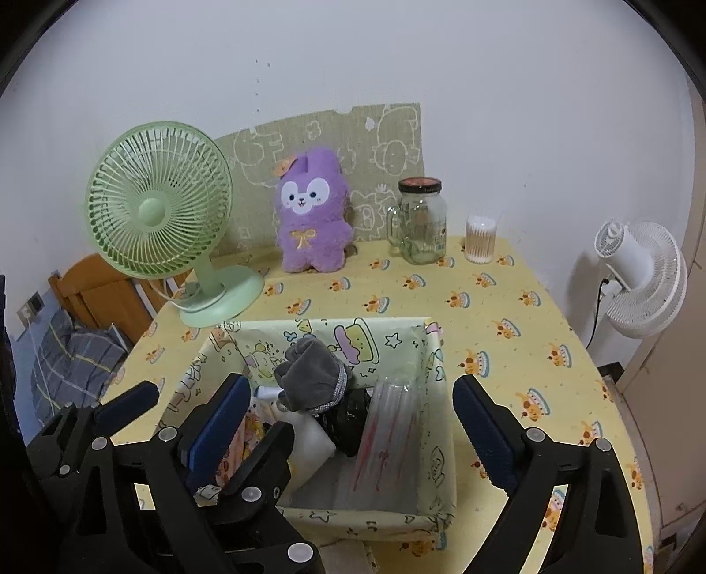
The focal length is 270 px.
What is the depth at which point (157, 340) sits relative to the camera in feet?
1.268

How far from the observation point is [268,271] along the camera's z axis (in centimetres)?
51.8

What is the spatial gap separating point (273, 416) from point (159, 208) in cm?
26.6

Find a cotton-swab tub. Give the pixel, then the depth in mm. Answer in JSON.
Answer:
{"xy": [481, 239], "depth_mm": 417}

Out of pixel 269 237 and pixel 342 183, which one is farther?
pixel 269 237

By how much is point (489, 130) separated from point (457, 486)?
56.8 cm

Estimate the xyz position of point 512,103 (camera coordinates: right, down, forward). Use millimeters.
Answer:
(320, -393, 355)

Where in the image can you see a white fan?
[640,274]

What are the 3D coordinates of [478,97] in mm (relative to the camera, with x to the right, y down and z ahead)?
(242, -389, 364)

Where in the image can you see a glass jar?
(419,221)

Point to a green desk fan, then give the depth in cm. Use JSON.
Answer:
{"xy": [163, 217], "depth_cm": 26.1}

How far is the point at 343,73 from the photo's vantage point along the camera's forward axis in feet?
1.191

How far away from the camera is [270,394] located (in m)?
0.269

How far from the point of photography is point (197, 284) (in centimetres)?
45.6

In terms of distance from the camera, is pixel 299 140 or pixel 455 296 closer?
pixel 455 296

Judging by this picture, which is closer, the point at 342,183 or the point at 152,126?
the point at 152,126

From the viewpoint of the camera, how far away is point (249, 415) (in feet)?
0.623

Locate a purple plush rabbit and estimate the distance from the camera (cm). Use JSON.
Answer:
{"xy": [311, 212], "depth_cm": 43.5}

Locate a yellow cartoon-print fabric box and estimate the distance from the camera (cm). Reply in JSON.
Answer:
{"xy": [435, 353], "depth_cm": 17.6}

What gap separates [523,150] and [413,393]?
53.6 cm

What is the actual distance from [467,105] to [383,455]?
21.98 inches

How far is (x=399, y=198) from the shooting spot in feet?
1.387

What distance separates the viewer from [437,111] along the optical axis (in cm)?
39.4
